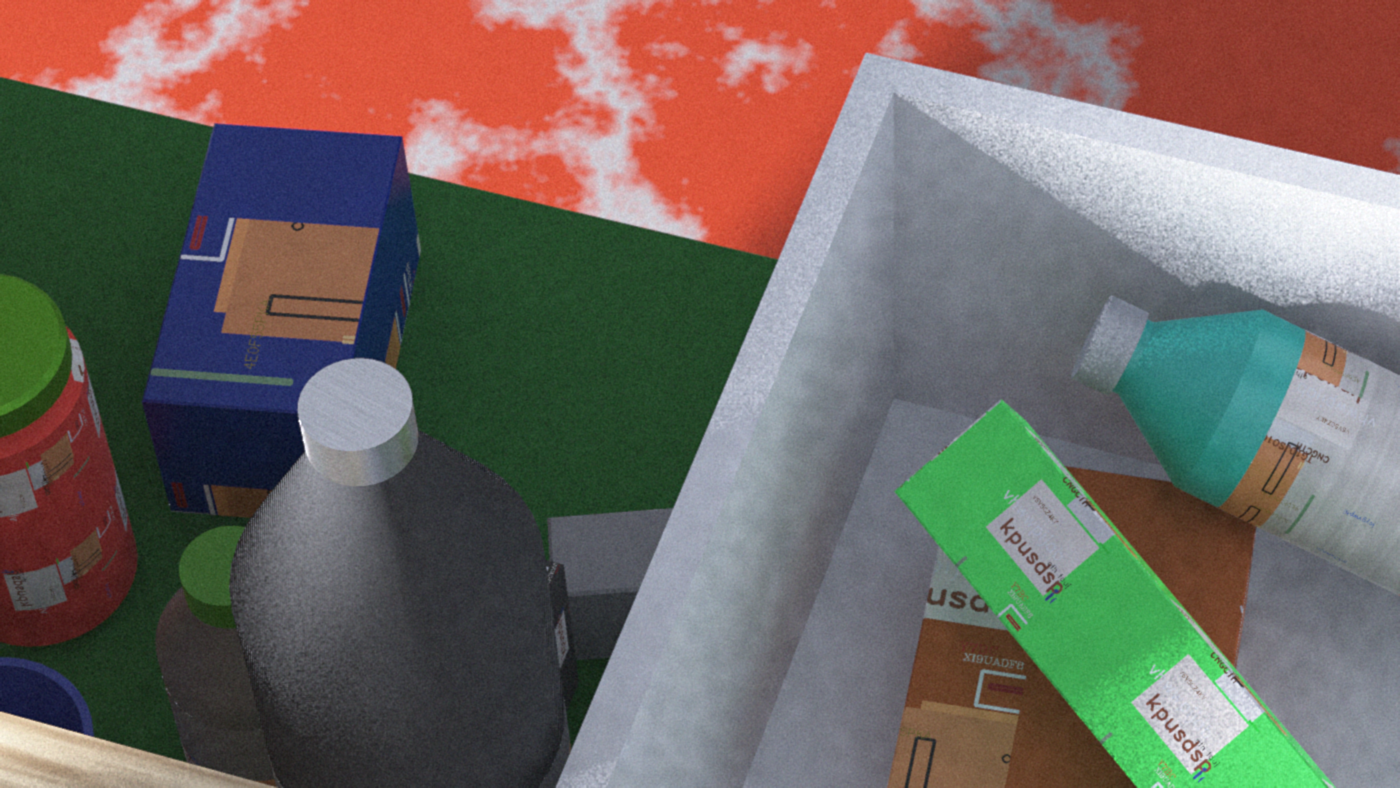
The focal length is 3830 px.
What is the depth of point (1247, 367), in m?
1.21
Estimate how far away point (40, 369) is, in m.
1.23
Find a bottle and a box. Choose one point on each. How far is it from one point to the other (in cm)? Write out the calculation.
Bottle: pixel (1263, 426), depth ≈ 121.2 cm
Box: pixel (274, 302), depth ≈ 133.2 cm
Difference in the image plane ≈ 32.9 cm
Depth difference = 133.2 - 121.2 = 12.0 cm
Straight-line distance = √(difference in the image plane² + depth difference²) = √(32.9² + 12.0²) = 35.0 cm
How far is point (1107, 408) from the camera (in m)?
1.34
